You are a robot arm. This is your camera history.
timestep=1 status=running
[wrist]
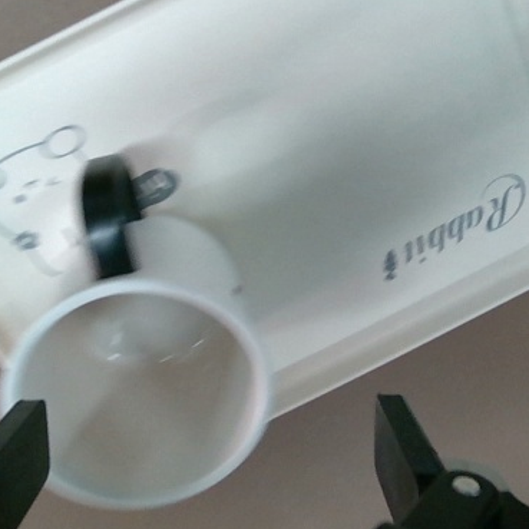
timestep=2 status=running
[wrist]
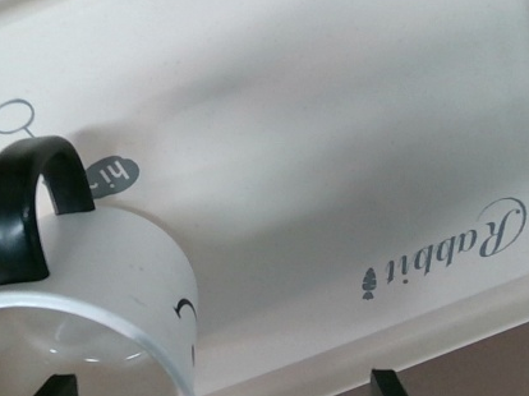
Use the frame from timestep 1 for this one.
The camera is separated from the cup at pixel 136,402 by 26 centimetres.
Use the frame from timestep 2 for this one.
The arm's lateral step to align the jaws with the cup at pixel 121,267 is 4 centimetres to the left.
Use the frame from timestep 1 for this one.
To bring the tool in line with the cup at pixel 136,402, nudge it left.
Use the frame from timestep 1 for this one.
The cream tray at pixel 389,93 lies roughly 17 centimetres from the fingertips.
